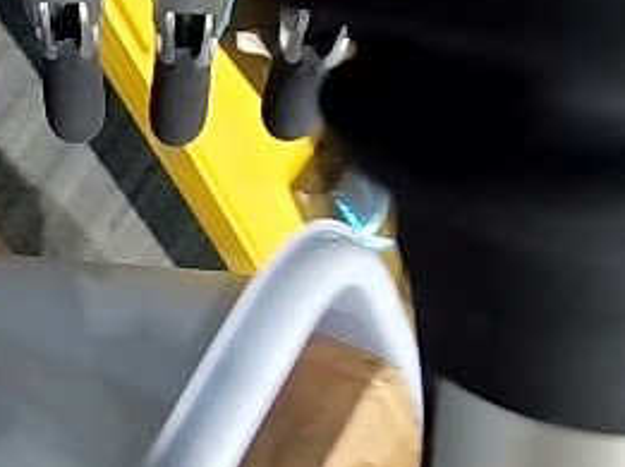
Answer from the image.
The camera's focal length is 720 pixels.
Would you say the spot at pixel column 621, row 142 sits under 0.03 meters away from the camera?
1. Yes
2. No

2

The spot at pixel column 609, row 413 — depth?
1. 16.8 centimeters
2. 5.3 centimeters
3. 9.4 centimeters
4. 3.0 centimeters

3

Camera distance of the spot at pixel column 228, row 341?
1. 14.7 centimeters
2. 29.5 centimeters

2

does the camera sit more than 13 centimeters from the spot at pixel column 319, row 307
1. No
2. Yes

2

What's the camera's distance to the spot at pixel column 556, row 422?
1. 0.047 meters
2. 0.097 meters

2

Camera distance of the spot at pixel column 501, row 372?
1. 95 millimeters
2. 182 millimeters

1

